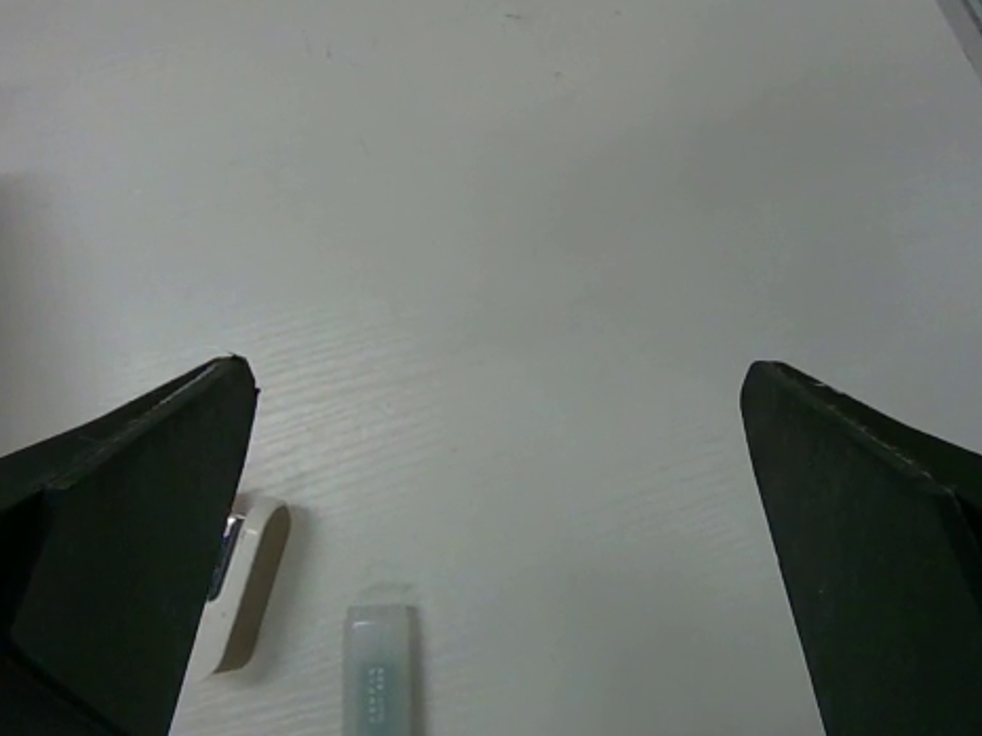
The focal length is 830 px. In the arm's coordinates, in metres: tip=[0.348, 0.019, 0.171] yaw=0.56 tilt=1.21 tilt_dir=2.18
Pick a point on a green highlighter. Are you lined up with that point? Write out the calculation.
Green highlighter: pixel (380, 686)
Where the gripper would land if lowered straight down: (550, 477)
Offset right in the image ~ -0.060 m
Offset up in the image ~ -0.071 m
Image right, in the arm's axes = (cos(yaw), sin(yaw)) = (cos(0.56), sin(0.56)) = (0.847, 0.531)
Image up, in the arm's axes = (-sin(yaw), cos(yaw)) = (-0.531, 0.847)
Move = offset right * image right + offset up * image up = -0.060 * (0.847, 0.531) + (-0.071) * (-0.531, 0.847) = (-0.013, -0.092) m
Goal = tip + move = (0.348, 0.019) + (-0.013, -0.092) = (0.335, -0.073) m
Distance to move = sqrt((-0.013)**2 + (-0.092)**2) = 0.093 m
Lined up (within 0.02 m)? 0.093 >= 0.02, so no
